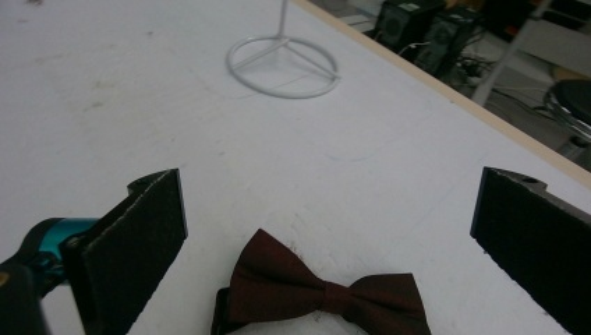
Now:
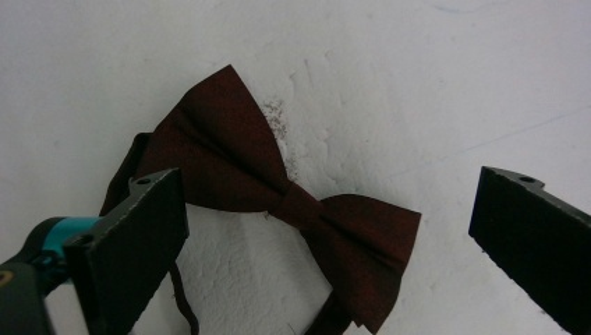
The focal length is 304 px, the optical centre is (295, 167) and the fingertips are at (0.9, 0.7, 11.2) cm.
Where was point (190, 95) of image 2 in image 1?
[244, 253]
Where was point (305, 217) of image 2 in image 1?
[343, 297]
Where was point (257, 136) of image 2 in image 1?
[292, 260]
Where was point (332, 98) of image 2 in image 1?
[321, 228]
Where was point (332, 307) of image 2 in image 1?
out of view
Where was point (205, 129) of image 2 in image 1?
[259, 270]
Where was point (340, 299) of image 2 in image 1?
out of view
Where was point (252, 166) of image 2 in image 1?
[297, 280]
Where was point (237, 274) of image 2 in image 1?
out of view
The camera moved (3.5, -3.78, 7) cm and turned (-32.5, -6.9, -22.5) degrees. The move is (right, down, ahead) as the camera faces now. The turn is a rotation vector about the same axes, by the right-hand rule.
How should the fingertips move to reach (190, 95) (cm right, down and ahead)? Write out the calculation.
In image 1: (244, 253)
Lens distortion: small
Without the rotation = (244, 253) rotated by (32.5, 6.9, 22.5) degrees = (286, 61)
Disparity in x = 286 − 190 = 96 px
Pixels from centre = 286 − 295 = -9 px
Depth = (focal length × move right − pixels from centre × move ahead) / disparity = (304 × 3.5 − (-9) × 7) / 96 = (1064 − (-63)) / 96 = 1127 / 96 = 11.7 cm
Right of the camera = (x − centre x) × depth / focal length = (190 − 295) × 11.7 / 304 = -4.0 cm
Down from the camera = (y − centre y) × depth / focal length = (95 − 167) × 11.7 / 304 = -2.8 cm
Offset = (right, down, depth) − fingertips = (-4.0, -2.8, 11.7) − (0.9, 0.7, 11.2) = (-4.9, -3.5, 0.5) cm
If I closed now, would that point be between the fingertips? no
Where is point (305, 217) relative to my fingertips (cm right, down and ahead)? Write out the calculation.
In image 1: (343, 297)
Lens distortion: small
Without the rotation = (343, 297) rotated by (32.5, 6.9, 22.5) degrees = (358, 137)
Disparity in y = 137 − 217 = -80 px
Pixels from centre = 137 − 167 = -30 px
Depth = (focal length × move down − pixels from centre × move ahead) / disparity = (304 × (-3.78) − (-30) × 7) / (-80) = (-1149.12 − (-210)) / (-80) = -939.12 / (-80) = 11.7 cm
Right of the camera = (x − centre x) × depth / focal length = (305 − 295) × 11.7 / 304 = 0.4 cm
Down from the camera = (y − centre y) × depth / focal length = (217 − 167) × 11.7 / 304 = 1.9 cm
Offset = (right, down, depth) − fingertips = (0.4, 1.9, 11.7) − (0.9, 0.7, 11.2) = (-0.5, 1.2, 0.5) cm
If I closed now, would that point be between the fingertips? maybe
